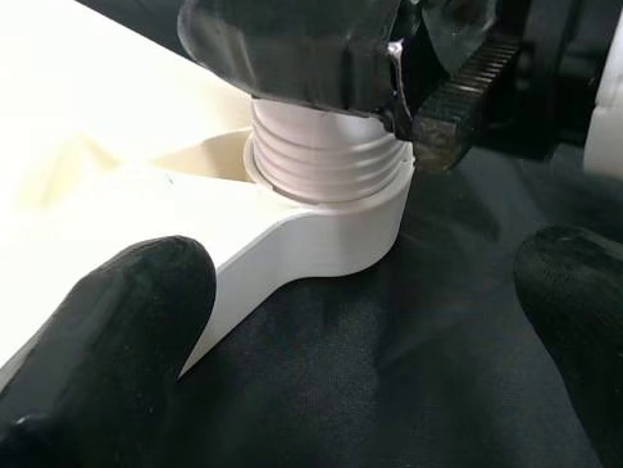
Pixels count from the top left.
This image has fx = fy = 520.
The depth offset of the point at 321,166 relative to the point at 283,33 is 2.3 inches.
Along the camera's viewing axis, the point at 330,140 is 5.9 inches out.
As the crow flies, the point at 494,86 to the point at 423,285 is 4.8 inches.
The point at 331,400 appears at a camera distance of 6.6 inches.
Along the camera's viewing axis, the point at 494,86 is 3.6 inches out.
The point at 283,33 and the point at 330,140 are 2.1 inches apart.
